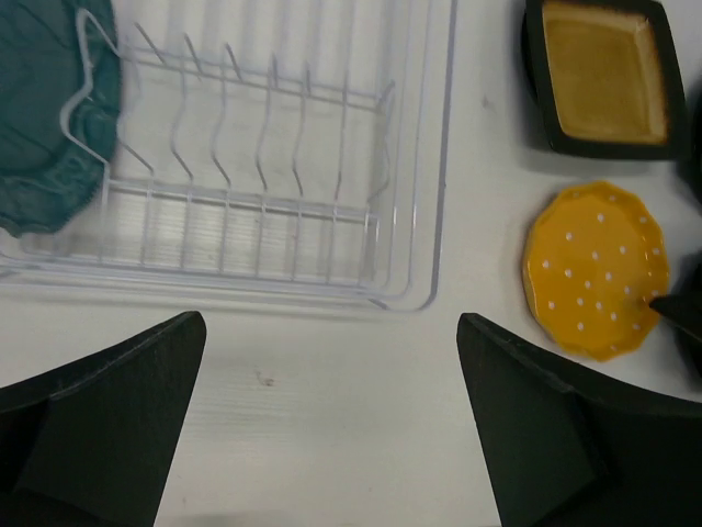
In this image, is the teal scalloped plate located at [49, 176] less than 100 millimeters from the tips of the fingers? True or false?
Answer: False.
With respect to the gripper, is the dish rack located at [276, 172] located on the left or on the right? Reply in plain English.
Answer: To bring the tool in line with the dish rack, nudge it left.
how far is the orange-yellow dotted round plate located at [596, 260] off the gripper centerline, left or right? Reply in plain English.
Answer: To line the gripper up with the orange-yellow dotted round plate located at [596, 260], it needs to move 282 millimeters to the right.
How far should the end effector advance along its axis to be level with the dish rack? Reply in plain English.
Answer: Moving straight along its axis, the tool tip reaches the level of the dish rack after 230 millimeters.
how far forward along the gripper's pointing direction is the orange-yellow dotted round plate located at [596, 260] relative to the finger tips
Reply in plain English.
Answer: The along-axis distance from the fingertips to the orange-yellow dotted round plate located at [596, 260] works out to 228 millimeters.
